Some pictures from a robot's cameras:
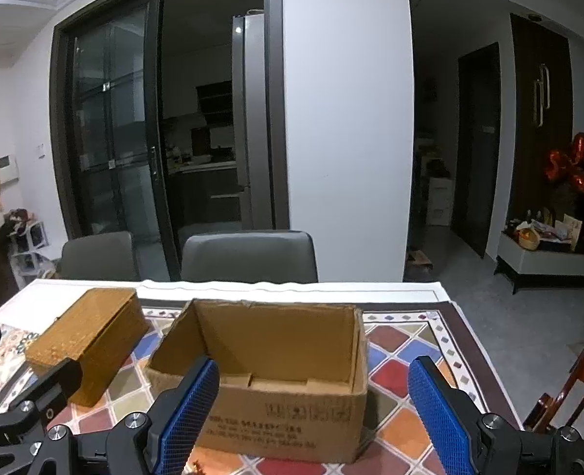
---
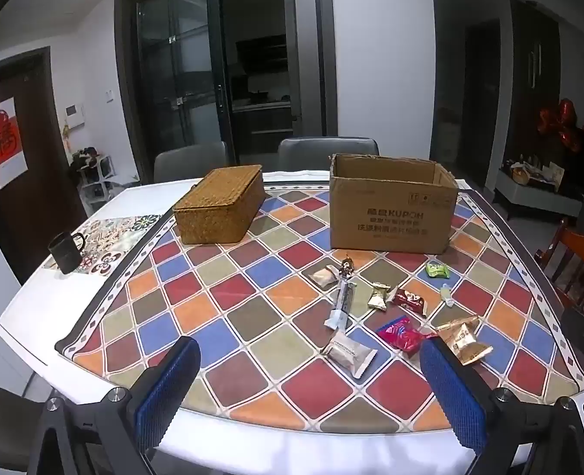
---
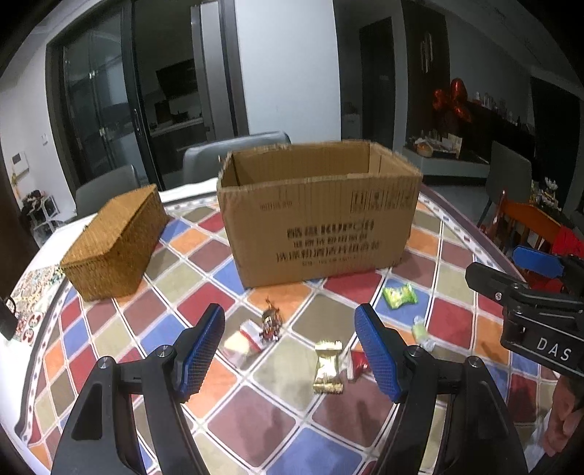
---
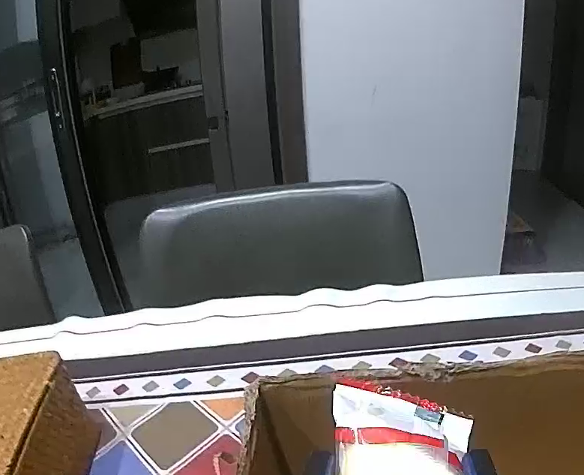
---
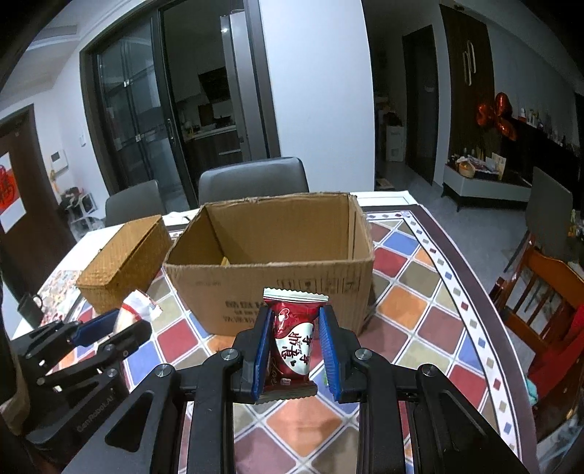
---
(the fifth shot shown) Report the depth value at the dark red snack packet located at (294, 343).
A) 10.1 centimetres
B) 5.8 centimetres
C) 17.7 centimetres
A
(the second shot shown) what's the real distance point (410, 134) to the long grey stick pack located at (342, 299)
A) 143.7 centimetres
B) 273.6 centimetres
A
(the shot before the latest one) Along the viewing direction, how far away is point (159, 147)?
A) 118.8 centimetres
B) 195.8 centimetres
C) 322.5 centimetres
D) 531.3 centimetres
C
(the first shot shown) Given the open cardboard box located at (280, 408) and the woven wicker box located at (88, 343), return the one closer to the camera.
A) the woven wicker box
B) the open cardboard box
B
